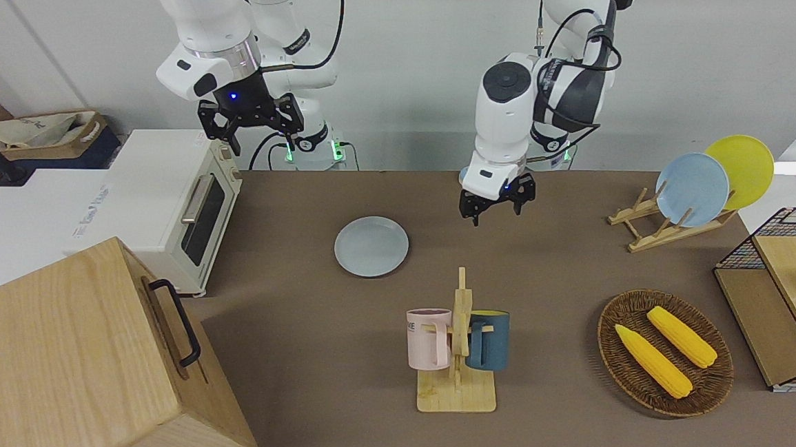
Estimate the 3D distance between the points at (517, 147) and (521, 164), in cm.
4.7
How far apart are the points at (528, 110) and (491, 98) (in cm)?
6.6
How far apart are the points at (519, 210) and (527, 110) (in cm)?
29.1
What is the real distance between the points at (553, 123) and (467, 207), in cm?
22.9
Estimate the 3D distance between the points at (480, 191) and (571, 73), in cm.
22.7
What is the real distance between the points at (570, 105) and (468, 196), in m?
0.249
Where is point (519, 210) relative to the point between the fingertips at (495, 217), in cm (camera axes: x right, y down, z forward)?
4.8, -1.3, -1.8
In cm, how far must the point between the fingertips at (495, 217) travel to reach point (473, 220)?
5.6
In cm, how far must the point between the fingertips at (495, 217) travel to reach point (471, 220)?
6.0
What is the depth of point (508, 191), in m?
0.778
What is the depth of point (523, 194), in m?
0.864
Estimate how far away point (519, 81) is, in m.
0.602
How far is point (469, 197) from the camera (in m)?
0.811
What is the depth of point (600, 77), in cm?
65.0
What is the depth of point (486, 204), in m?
0.825
